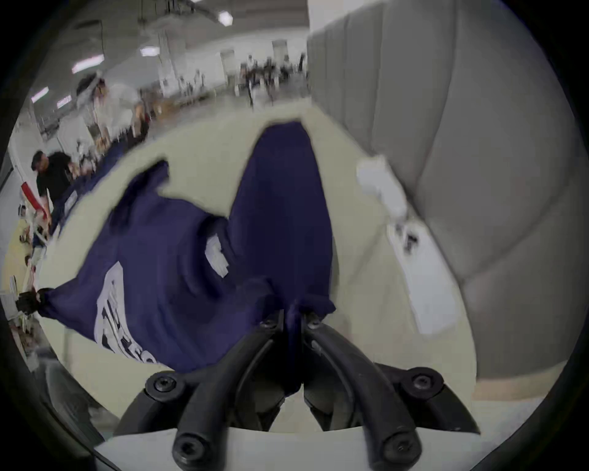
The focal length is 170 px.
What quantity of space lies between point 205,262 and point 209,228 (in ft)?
0.173

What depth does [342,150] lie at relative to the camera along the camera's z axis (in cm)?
35.9

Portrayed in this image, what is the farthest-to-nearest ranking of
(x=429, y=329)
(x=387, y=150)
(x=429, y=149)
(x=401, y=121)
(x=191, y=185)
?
(x=191, y=185), (x=387, y=150), (x=401, y=121), (x=429, y=149), (x=429, y=329)

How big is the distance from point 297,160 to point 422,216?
0.235m

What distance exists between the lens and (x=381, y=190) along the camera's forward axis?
0.822ft

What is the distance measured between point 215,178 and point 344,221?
268 mm

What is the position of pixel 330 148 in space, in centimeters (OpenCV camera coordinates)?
(8.2, -20.1, 36.4)

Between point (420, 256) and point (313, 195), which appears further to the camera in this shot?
point (313, 195)

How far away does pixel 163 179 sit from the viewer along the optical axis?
1.154 feet

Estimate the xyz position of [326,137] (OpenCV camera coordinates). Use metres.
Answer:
(0.084, -0.257, 0.404)

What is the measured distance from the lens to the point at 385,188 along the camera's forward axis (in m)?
0.244

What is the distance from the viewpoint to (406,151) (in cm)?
21.9

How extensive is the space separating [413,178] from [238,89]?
7.631m

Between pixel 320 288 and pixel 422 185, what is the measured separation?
0.686 ft

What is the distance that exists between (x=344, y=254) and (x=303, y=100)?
0.858 m

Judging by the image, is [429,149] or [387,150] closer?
[429,149]

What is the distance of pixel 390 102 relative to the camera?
0.207 metres

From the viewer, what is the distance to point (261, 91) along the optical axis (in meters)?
2.106

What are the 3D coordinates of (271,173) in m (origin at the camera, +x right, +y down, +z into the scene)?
(-0.037, -0.102, 0.272)

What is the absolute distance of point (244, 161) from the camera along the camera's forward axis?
0.350 m

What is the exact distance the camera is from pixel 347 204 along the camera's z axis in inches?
10.04

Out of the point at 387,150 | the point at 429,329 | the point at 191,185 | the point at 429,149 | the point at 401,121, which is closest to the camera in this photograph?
the point at 429,329

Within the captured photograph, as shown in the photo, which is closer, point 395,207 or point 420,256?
point 420,256
